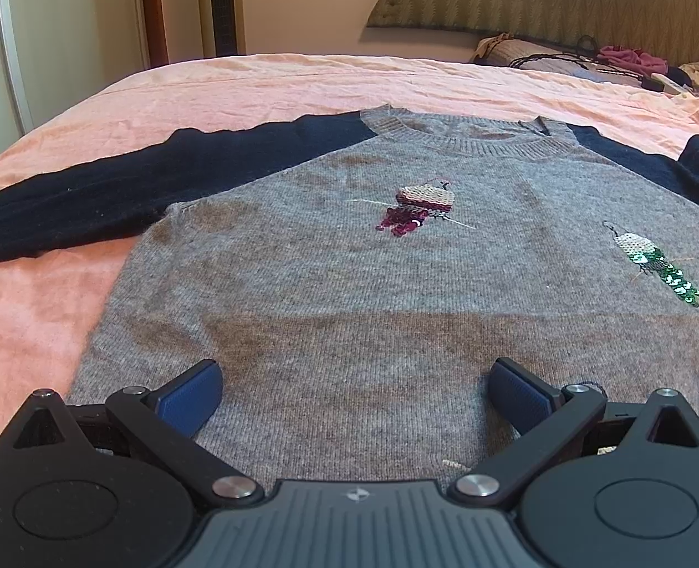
[INFO] pixel (220, 209) distance to camera (cm): 22.2
[INFO] pixel (210, 449) distance to camera (cm): 12.5
[INFO] the small grey sweater at (363, 285) distance to camera (cm): 18.3
[INFO] pixel (687, 243) distance to camera (cm): 21.0
[INFO] pixel (295, 11) distance to camera (cm): 113.9
[INFO] pixel (158, 343) distance to camera (cm): 15.7
[INFO] pixel (90, 316) z-depth (cm): 16.7
